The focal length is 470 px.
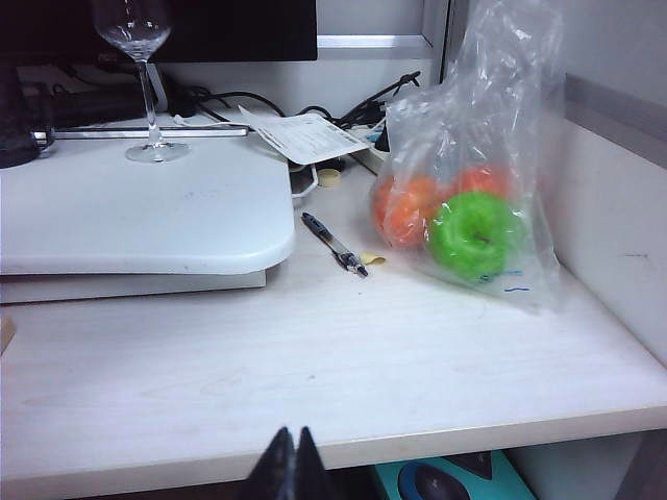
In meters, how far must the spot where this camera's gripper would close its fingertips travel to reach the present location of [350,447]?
0.215

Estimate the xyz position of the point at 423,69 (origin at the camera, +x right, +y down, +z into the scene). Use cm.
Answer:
(13.4, -28.6, 75.9)

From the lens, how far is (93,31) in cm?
60.5

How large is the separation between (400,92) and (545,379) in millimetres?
547

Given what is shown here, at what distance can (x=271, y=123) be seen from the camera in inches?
23.98

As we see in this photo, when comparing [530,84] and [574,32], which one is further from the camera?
[574,32]

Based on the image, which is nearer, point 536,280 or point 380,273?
point 536,280

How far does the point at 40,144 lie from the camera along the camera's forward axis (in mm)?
556

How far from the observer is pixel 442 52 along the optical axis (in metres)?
0.717

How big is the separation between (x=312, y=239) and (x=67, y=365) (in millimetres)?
253

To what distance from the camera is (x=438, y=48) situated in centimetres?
71.9

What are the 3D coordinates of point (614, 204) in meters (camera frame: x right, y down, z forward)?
(0.227, -0.036, 0.394)

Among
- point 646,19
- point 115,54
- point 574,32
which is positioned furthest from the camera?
point 115,54

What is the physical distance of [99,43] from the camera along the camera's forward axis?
0.613m

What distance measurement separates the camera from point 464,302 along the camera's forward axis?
1.364ft

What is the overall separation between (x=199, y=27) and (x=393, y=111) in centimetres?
35.4

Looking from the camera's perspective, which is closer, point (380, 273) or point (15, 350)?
point (15, 350)

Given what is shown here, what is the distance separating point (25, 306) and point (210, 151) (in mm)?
265

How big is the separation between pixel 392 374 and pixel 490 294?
135 mm

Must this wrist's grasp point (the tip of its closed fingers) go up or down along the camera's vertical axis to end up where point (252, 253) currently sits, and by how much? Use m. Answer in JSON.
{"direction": "up", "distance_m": 0.033}

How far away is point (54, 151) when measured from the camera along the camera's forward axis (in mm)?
563

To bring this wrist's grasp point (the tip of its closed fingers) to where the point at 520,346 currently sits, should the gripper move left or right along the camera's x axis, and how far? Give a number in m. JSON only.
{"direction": "right", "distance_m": 0.149}

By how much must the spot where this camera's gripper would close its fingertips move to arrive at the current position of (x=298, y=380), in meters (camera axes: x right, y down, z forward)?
(-0.020, 0.056, 0.236)

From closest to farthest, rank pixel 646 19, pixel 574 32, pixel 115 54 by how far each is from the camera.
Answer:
pixel 646 19, pixel 574 32, pixel 115 54

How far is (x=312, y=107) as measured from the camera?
2.487ft

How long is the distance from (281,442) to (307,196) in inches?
20.83

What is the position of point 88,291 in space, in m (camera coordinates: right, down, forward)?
(-0.210, 0.036, 0.399)
